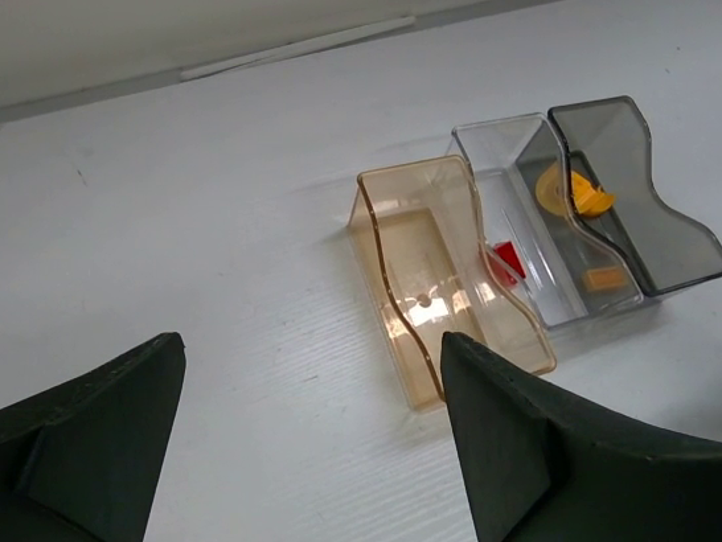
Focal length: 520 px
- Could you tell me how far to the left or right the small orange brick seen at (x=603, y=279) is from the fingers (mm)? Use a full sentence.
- The left-right offset of the small orange brick seen at (x=603, y=279) with respect to the end effector is 219 millimeters to the right.
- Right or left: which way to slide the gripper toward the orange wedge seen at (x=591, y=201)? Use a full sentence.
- Relative to the end effector, the orange wedge seen at (x=591, y=201) falls on the right.
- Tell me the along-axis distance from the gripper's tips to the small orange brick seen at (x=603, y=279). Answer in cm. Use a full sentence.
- Moving straight along its axis, the tool tip reaches the level of the small orange brick seen at (x=603, y=279) after 17.3 centimeters.
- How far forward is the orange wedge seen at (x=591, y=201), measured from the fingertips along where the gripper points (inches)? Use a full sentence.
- Only counting the approach direction, the orange wedge seen at (x=591, y=201) is forward of the fingertip plane by 9.4 inches.
